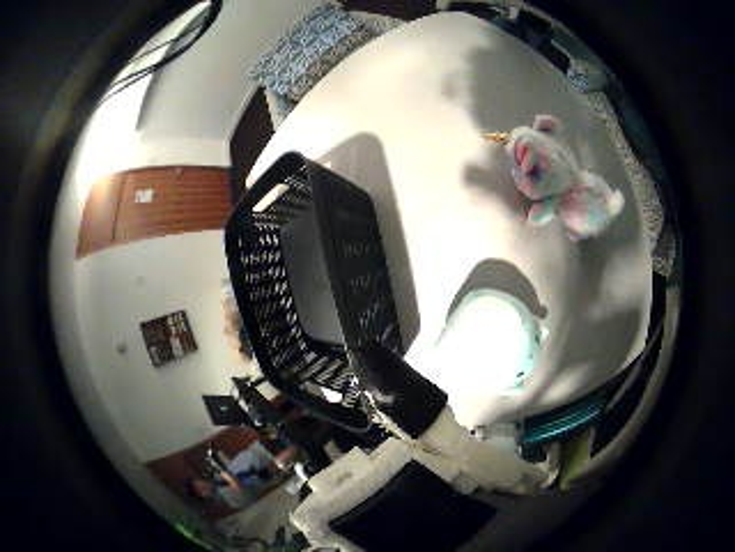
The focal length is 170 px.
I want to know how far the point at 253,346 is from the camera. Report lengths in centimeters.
Roughly 30.7 cm.
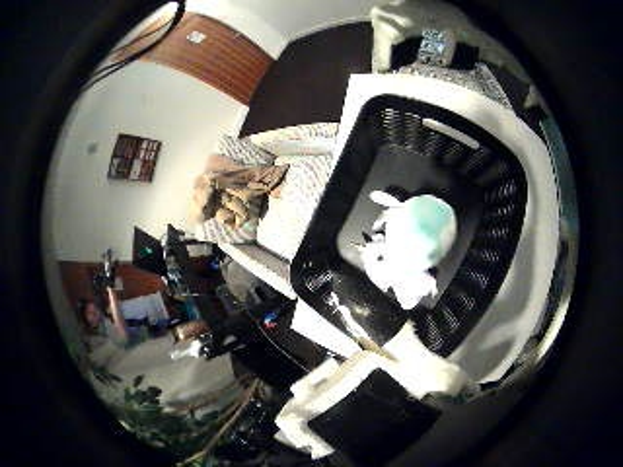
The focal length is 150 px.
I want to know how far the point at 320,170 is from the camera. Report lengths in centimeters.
Roughly 72.5 cm.
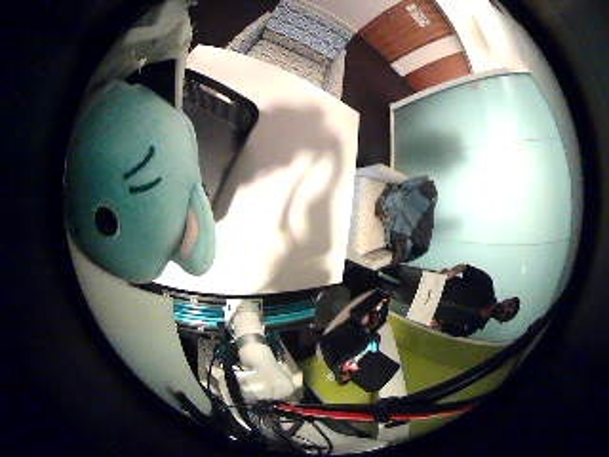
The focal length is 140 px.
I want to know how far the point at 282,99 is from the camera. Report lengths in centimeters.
Roughly 43.3 cm.
